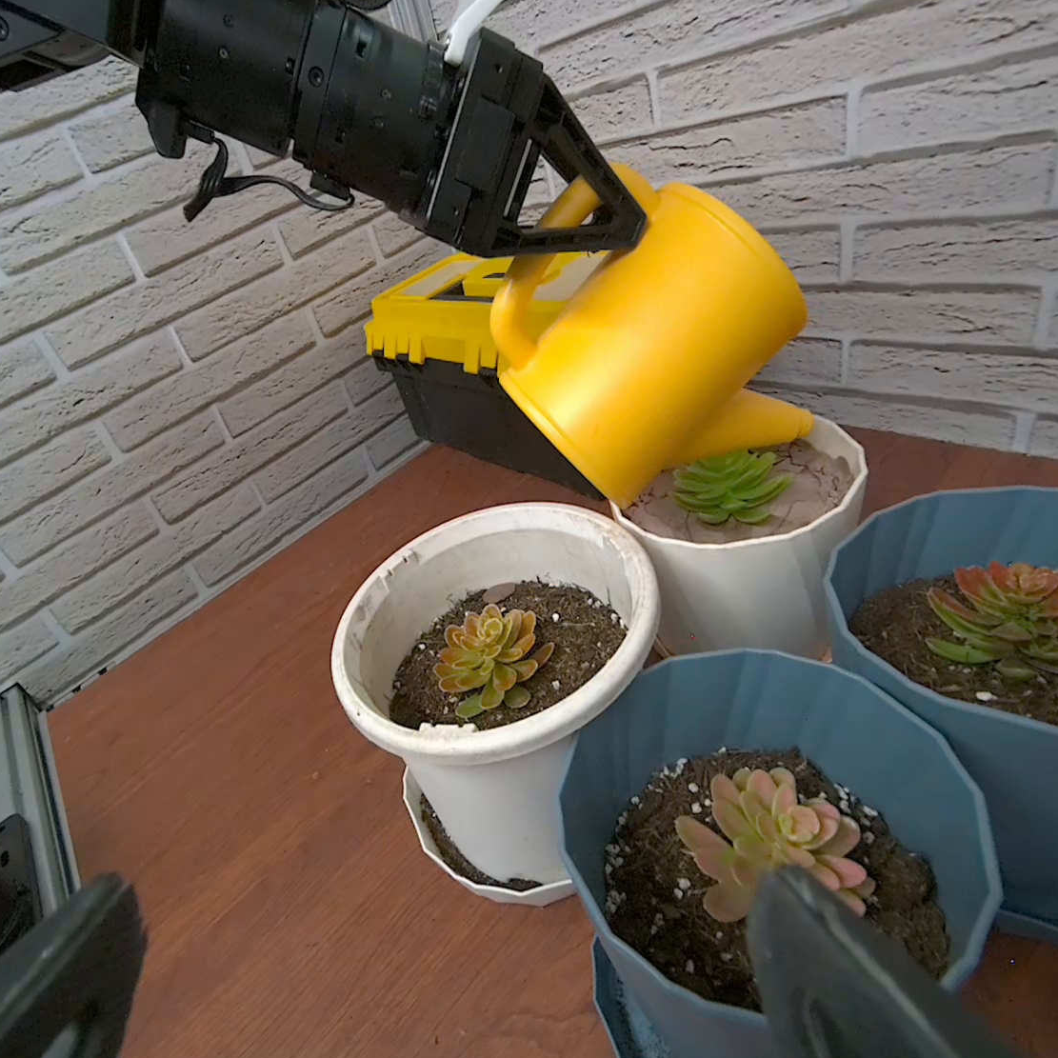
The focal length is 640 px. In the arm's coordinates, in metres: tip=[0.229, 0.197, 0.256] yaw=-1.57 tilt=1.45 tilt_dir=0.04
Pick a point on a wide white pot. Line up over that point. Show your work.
Wide white pot: at (500, 792)
Spot straight below the gripper: below the picture
Gap right in the picture ≈ -0.031 m
Gap up in the picture ≈ 0.134 m
Picture right, in the arm's axes = (cos(yaw), sin(yaw)) = (cos(-1.57), sin(-1.57)) = (0.001, -1.000)
Picture up, in the arm's axes = (-sin(yaw), cos(yaw)) = (1.000, 0.001)
Move = gap right × picture right + gap up × picture up = -0.031 × (0.001, -1.000) + 0.134 × (1.000, 0.001) = (0.134, 0.031) m
New position = tip + move = (0.229, 0.197) + (0.134, 0.031) = (0.363, 0.228) m
Distance to move = √(0.134² + 0.031²) = 0.138 m
Already lined up (within 0.02 m)? 0.138 ≥ 0.02, so no
